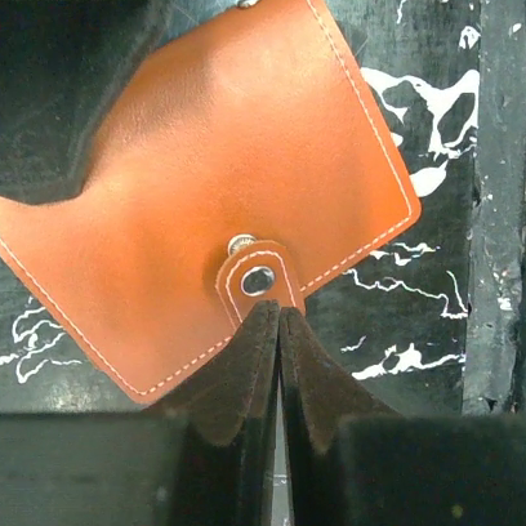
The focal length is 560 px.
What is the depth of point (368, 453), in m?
0.032
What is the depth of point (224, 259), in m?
0.155
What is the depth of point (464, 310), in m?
0.200
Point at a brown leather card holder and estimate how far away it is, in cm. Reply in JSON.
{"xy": [248, 191], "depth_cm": 15.2}
